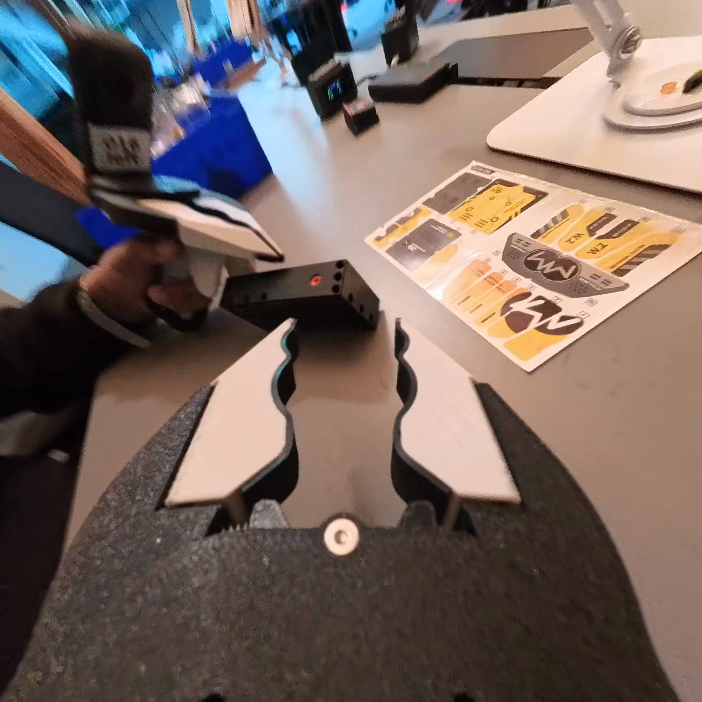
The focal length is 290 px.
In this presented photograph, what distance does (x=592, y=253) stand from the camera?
0.180 metres

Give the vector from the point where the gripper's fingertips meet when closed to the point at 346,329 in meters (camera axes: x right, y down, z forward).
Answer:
(-0.004, -0.003, 0.077)

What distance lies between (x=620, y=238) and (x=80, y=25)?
34.9 cm

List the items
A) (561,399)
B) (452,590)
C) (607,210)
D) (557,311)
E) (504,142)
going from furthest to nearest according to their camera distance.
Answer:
(504,142) → (607,210) → (557,311) → (561,399) → (452,590)

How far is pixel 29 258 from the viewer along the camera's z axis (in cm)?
354.6

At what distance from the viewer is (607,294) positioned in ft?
0.538

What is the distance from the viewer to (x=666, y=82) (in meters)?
0.216

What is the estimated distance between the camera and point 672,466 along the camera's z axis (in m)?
0.116

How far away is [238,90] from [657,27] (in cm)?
161.8

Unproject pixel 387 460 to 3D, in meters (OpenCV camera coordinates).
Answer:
(0.020, 0.060, 0.162)

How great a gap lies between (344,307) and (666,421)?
16.2 cm

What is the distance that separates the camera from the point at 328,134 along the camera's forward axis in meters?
0.484

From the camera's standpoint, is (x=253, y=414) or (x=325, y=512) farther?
(x=325, y=512)

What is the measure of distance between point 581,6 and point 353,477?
0.371 m

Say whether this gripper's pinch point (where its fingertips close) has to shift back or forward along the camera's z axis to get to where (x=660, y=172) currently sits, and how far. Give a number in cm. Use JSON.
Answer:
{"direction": "forward", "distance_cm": 3.6}

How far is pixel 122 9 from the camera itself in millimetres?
4151

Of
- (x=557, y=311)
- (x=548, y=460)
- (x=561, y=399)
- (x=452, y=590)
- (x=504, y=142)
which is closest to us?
(x=452, y=590)

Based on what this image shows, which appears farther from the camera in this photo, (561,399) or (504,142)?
(504,142)

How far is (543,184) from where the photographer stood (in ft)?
0.751

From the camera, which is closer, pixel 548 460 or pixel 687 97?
pixel 548 460

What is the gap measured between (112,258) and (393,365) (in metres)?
0.270

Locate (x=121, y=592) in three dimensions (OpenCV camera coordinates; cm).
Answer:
(-3.8, 4.0, 4.9)

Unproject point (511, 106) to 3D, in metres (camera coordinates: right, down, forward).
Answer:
(0.167, -0.255, 0.308)

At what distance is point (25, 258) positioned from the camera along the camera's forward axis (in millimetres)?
3498

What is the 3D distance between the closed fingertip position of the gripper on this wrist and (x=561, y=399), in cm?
11.1

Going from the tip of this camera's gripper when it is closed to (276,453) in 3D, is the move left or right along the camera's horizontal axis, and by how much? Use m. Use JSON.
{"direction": "left", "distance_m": 0.018}

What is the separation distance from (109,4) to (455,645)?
7.173 m
